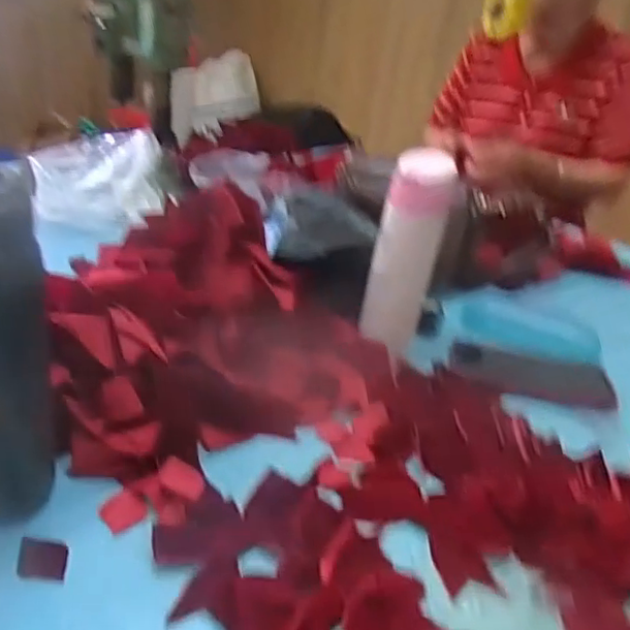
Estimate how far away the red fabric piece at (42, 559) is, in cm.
44.7
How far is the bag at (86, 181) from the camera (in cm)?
97.9
